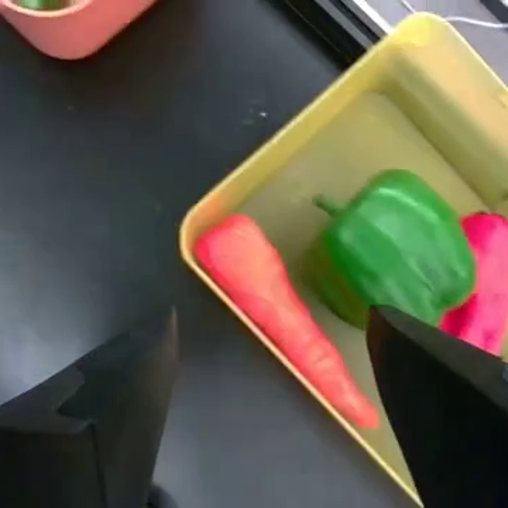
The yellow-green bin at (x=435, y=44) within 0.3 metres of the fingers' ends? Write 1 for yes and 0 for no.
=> 1
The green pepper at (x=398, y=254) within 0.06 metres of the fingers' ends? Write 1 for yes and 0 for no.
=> 0
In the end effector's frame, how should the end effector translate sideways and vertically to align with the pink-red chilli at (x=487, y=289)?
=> right by 0.128 metres; down by 0.055 metres
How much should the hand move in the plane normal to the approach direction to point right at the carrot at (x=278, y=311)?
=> right by 0.009 metres; down by 0.056 metres
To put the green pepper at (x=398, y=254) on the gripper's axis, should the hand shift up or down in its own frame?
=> down
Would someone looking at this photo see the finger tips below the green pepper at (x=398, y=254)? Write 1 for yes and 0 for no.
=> 1
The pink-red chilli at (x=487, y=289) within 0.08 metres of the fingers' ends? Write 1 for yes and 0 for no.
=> 0
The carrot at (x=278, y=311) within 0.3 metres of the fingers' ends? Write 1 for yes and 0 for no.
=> 1
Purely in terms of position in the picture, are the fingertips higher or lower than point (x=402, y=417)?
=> higher
